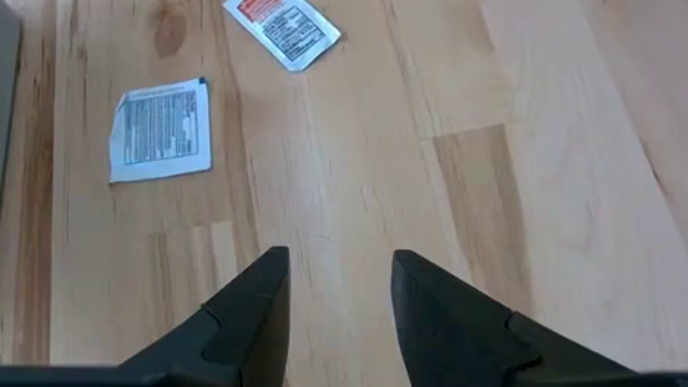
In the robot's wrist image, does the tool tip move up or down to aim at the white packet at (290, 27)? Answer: Up.
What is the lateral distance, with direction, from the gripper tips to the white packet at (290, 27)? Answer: Left by 1.8 centimetres.
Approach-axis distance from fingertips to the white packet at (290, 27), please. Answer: Around 16.0 centimetres.
